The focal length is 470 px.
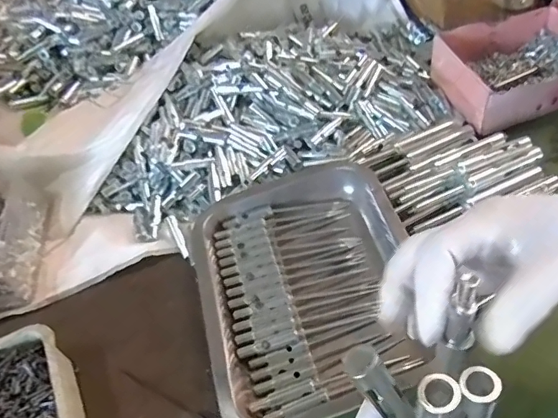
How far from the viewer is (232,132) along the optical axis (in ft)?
1.859

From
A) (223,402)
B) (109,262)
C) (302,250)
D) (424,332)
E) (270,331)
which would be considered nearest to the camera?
(424,332)

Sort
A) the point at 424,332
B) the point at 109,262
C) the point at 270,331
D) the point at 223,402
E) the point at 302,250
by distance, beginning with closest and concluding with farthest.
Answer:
the point at 424,332
the point at 223,402
the point at 270,331
the point at 302,250
the point at 109,262

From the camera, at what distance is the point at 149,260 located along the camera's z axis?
1.696 feet

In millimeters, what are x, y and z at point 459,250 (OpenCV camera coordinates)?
(89, 20, 219)

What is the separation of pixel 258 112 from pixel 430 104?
20.3cm

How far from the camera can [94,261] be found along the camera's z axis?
52.4 centimetres

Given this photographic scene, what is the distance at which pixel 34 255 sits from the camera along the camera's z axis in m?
0.546

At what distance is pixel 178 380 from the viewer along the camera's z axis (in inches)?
16.61

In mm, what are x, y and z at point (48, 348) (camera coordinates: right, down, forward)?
(-187, 120, 428)

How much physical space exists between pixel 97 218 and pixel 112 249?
0.179 feet

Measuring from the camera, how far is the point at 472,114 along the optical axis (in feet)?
1.721

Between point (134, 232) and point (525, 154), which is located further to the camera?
point (134, 232)

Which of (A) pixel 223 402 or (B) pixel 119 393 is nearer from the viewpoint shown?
(A) pixel 223 402

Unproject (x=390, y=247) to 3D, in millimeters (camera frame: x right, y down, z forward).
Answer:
(104, 35, 427)

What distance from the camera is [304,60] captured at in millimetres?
616

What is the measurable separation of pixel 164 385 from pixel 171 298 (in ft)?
0.300

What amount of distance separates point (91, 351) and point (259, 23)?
1.529 feet

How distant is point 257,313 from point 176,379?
93 mm

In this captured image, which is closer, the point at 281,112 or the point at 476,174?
the point at 476,174

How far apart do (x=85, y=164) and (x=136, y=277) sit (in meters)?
0.151

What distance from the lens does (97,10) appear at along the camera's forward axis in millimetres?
784

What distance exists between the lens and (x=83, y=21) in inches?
30.70
